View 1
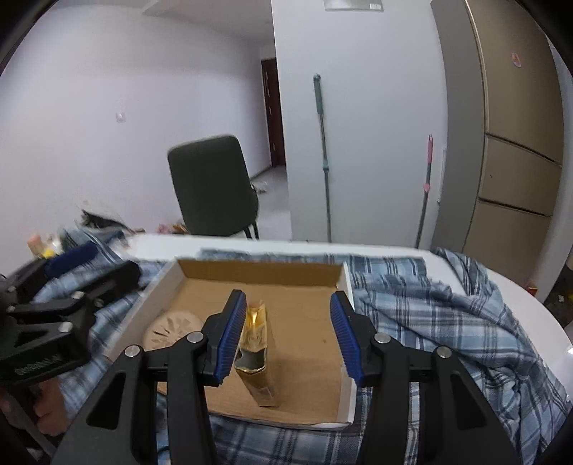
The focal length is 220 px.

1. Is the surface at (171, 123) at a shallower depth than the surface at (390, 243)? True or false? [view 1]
False.
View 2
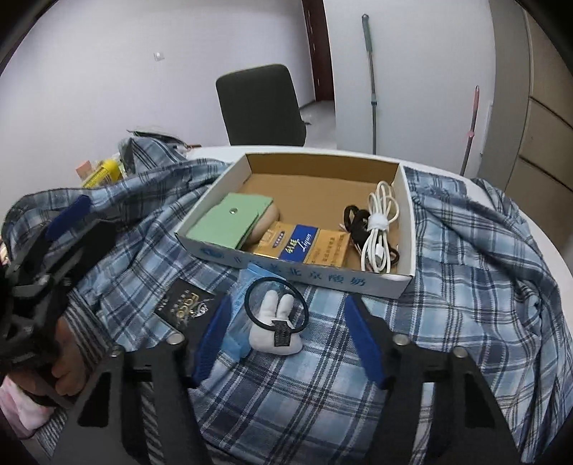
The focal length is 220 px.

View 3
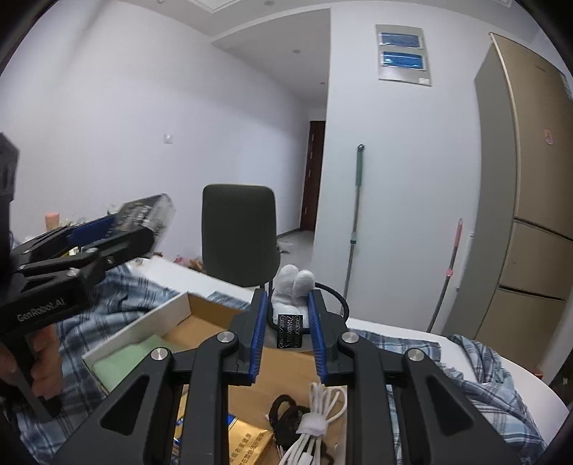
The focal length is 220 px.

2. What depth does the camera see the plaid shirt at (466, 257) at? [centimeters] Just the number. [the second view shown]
19
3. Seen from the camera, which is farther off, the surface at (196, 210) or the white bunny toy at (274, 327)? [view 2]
surface at (196, 210)
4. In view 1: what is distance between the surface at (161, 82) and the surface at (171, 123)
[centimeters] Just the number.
46
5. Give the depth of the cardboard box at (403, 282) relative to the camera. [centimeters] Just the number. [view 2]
16
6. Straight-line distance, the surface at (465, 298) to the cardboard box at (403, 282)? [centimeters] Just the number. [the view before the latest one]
9
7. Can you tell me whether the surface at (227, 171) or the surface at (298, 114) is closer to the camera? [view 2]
surface at (227, 171)
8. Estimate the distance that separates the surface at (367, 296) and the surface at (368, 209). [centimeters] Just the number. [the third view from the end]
111
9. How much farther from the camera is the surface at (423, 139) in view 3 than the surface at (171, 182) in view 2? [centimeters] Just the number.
63
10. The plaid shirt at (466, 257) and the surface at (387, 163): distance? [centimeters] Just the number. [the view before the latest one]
16
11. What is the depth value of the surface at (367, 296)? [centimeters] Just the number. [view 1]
26
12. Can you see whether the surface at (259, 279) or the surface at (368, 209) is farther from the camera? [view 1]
surface at (368, 209)
